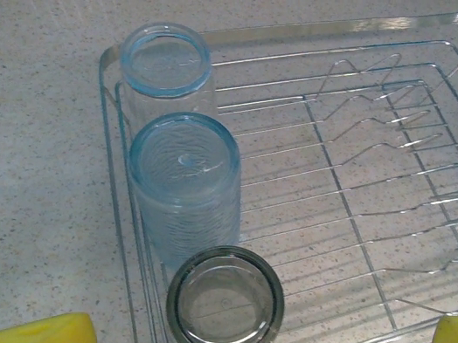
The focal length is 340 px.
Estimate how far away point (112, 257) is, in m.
0.332
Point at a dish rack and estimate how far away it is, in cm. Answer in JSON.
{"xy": [385, 130], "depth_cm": 43.5}
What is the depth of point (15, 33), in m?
0.422
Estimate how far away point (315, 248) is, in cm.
36.1
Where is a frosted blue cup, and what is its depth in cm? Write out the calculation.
Pixel: (184, 157)
Opposite edges: (138, 203), (240, 172)
Apparent span = √((240 - 138)² + (203 - 172)²) = 107 px
Physical span ≈ 6.1 cm
Depth = focal length · physical span / apparent span = 340 · 6.1 / 107 = 19.4 cm
